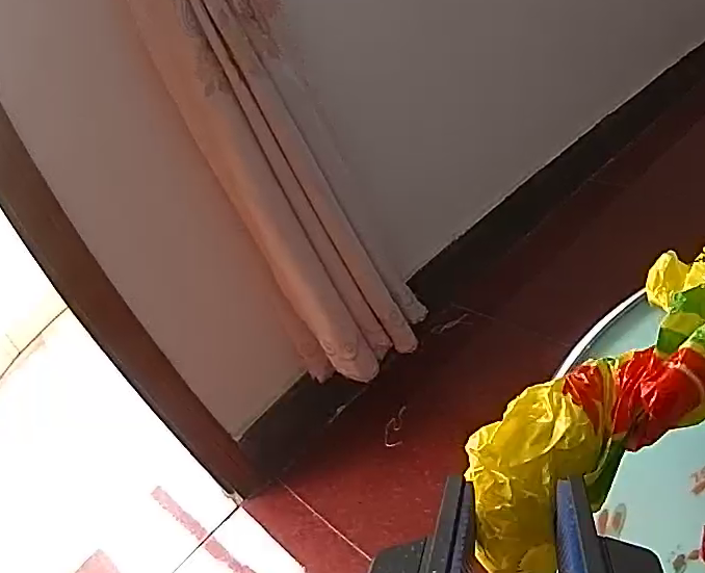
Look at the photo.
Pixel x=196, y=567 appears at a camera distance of 1.107 metres.
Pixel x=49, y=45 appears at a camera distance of 0.782 metres.
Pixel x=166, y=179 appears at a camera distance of 0.923 metres.
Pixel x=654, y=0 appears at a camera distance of 1.522 metres.
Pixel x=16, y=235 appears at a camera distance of 0.864 metres.
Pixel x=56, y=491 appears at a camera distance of 1.559 metres.
